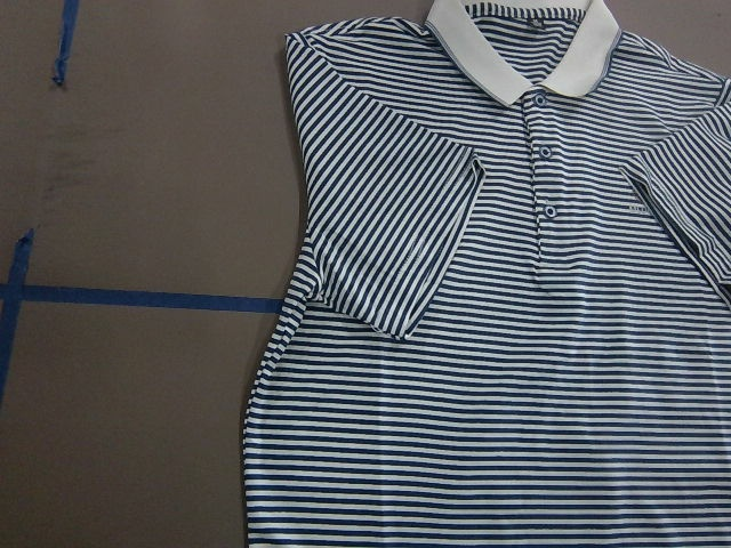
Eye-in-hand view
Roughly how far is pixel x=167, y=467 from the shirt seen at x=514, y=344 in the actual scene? About 246 mm.
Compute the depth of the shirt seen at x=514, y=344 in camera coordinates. About 386 mm.
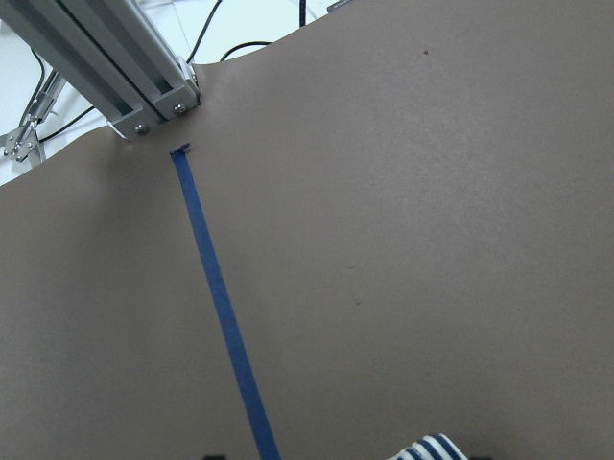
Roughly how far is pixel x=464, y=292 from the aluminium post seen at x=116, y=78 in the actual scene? About 251 mm.
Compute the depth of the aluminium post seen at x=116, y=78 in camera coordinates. About 288 mm.
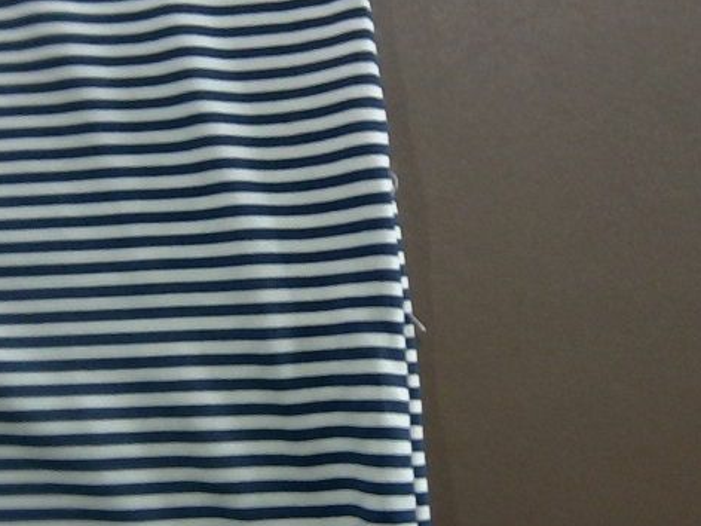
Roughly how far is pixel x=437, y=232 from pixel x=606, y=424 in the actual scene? About 64 mm.
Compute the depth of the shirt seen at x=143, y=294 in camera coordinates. About 179 mm.
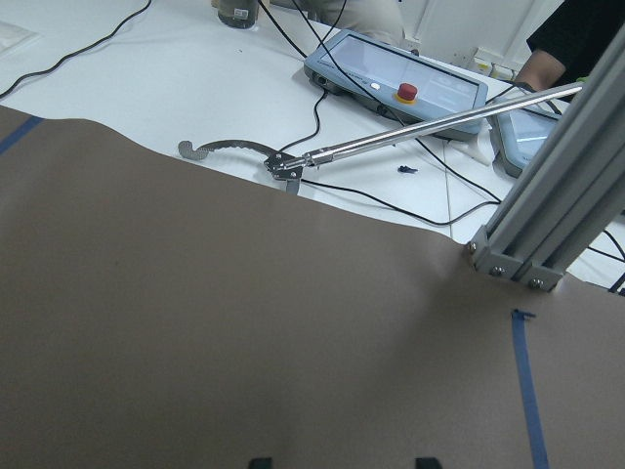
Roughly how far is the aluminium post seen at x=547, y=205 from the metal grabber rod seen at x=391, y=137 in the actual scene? About 335 mm.
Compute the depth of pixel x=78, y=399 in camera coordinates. About 227 mm.
